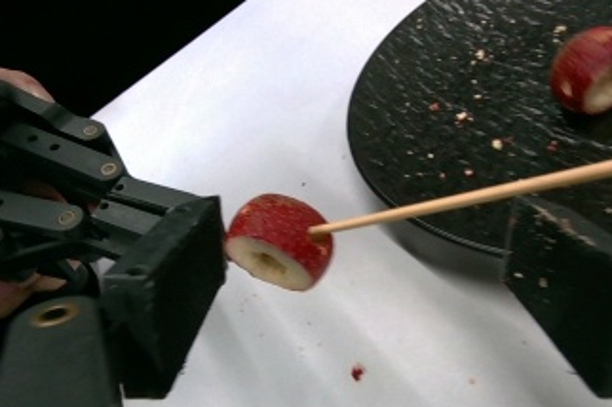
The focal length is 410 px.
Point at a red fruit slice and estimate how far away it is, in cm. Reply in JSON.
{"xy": [272, 248], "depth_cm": 10.9}
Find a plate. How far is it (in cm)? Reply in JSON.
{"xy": [459, 128], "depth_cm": 18.9}
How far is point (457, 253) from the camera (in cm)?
16.2
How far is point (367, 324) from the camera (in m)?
0.16
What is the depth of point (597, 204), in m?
0.13
